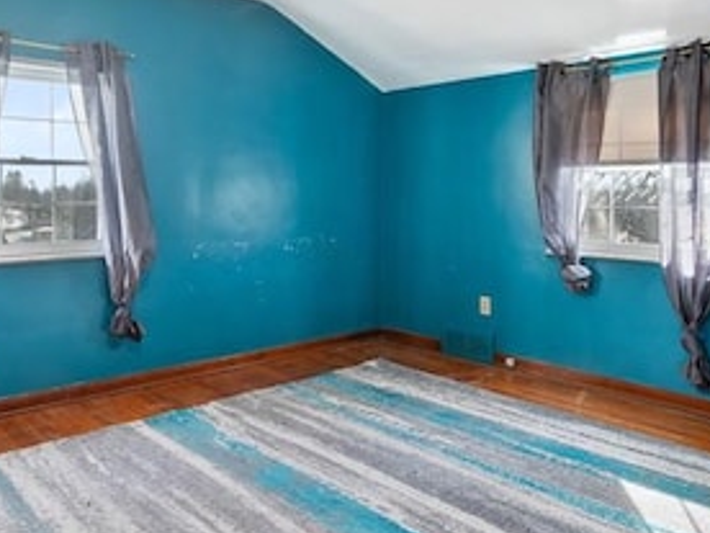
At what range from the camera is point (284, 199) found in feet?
14.9

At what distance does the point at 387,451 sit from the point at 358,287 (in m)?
2.25

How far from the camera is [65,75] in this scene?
3319mm

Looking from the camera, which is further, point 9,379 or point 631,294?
point 631,294

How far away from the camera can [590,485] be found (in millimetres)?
2789

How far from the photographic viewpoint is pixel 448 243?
190 inches

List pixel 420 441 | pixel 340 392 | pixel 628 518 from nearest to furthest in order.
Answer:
pixel 628 518
pixel 420 441
pixel 340 392

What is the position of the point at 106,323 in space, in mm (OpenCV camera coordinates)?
(-1431, 301, 3627)

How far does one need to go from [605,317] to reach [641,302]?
9.1 inches

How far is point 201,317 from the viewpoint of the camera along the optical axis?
13.5 ft

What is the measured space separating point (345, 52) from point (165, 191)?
70.6 inches

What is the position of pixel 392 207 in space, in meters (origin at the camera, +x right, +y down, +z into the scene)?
(0.26, -0.51, 5.18)

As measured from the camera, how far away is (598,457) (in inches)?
121

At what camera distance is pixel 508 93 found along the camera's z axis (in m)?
4.40

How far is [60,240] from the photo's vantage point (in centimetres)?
345

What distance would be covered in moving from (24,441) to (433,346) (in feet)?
9.55

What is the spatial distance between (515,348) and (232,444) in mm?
2220

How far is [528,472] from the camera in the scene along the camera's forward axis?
2879 mm

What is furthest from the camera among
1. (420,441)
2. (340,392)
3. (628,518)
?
(340,392)

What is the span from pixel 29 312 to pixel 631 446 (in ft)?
9.90

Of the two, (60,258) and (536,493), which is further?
(60,258)

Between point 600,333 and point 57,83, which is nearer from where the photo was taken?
point 57,83

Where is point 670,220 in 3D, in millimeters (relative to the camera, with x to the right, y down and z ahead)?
(1669, -283, 3666)
